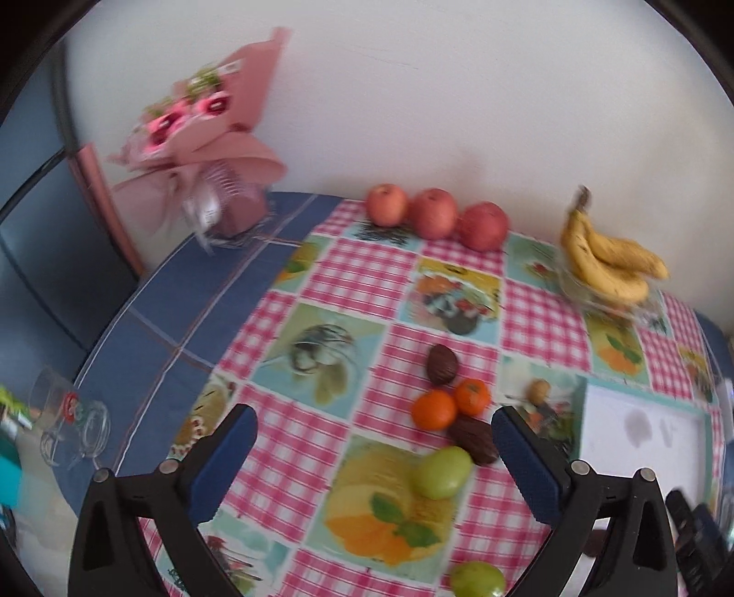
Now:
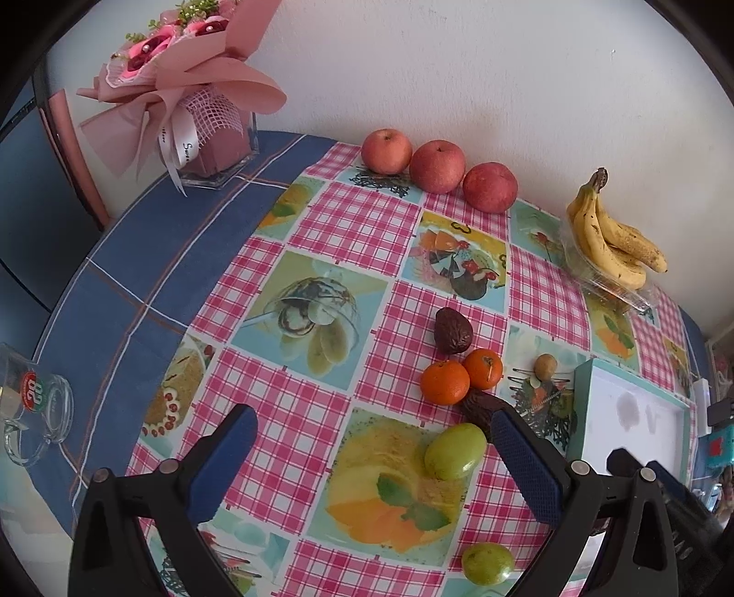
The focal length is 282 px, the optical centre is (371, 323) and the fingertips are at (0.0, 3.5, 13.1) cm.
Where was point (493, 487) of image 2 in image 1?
[484, 509]
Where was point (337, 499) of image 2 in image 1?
[335, 513]
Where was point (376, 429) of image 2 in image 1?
[372, 453]
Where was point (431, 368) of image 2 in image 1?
[421, 398]
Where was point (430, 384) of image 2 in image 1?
[418, 411]
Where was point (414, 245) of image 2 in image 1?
[410, 290]
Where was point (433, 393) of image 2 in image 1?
[421, 420]
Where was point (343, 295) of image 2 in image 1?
[346, 339]
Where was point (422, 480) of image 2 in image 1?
[413, 500]
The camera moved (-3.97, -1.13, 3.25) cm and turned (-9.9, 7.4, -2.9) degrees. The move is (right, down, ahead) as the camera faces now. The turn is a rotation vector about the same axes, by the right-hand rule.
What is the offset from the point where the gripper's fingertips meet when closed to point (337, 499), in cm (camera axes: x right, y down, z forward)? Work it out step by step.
In image 1: (335, 513)
Lens distortion: too large to triangulate
Depth: about 18.3 cm
Right of the camera: about -2.6 cm
Down from the camera: about 13.3 cm
From the fingertips = (right, down, depth) - fingertips = (-2.6, 13.3, 18.3) - (0.0, 3.5, 13.1) = (-2.6, 9.8, 5.2) cm
Would the fingertips close on that exact spot? no
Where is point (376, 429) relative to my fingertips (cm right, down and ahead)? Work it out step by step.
In image 1: (372, 453)
Lens distortion: small
With the camera's turn undone = (372, 453) rotated by (9.9, -7.4, 2.9) degrees = (331, 398)
Shift in x = 331 - 376 = -45 px
Pixels from centre = 331 - 371 = -40 px
Depth = (focal length * move right - pixels from centre * move ahead) / shift = (282 * (-3.97) - (-40) * 3.25) / (-45) = (-1119.54 - (-130)) / (-45) = -989.54 / (-45) = 22.0 cm
Right of the camera: about 0.4 cm
Down from the camera: about 8.7 cm
From the fingertips = (right, down, depth) - fingertips = (0.4, 8.7, 22.0) - (0.0, 3.5, 13.1) = (0.4, 5.2, 8.9) cm
Would the fingertips close on that exact spot? no
